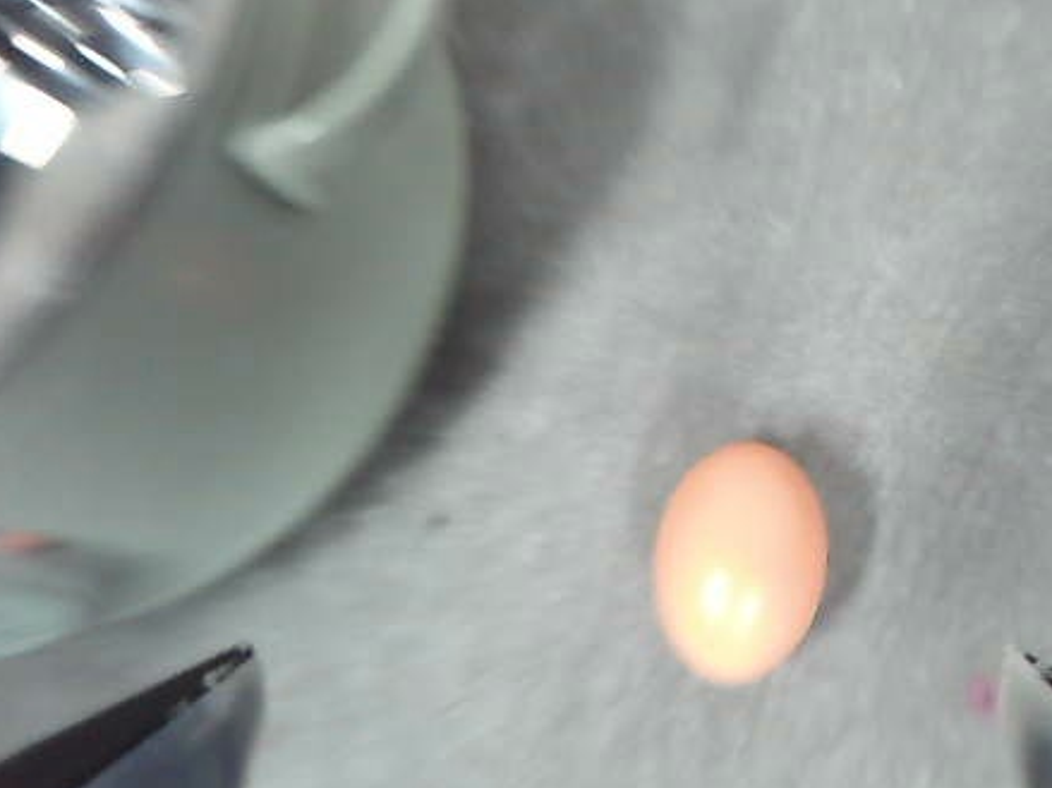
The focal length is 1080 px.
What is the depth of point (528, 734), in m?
0.294
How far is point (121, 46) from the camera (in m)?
0.337
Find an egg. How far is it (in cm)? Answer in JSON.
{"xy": [741, 549], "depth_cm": 25.7}
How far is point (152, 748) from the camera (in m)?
0.101
